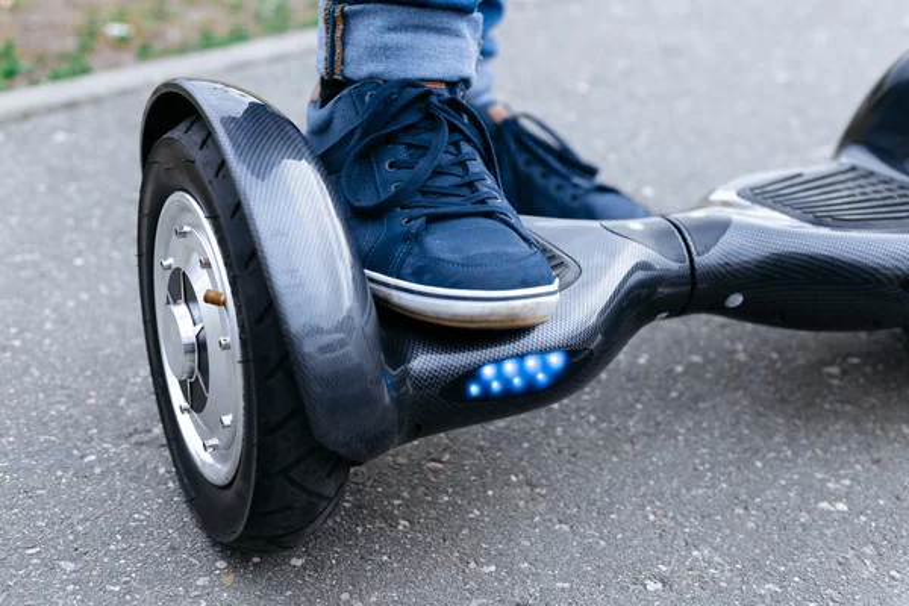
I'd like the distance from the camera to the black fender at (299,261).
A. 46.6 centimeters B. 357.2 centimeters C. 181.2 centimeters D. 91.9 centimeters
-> D. 91.9 centimeters
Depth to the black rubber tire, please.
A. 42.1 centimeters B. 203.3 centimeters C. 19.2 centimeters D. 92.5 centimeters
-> D. 92.5 centimeters
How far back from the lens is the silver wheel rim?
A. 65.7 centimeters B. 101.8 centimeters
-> B. 101.8 centimeters
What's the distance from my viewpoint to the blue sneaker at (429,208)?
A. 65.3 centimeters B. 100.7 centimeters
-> B. 100.7 centimeters
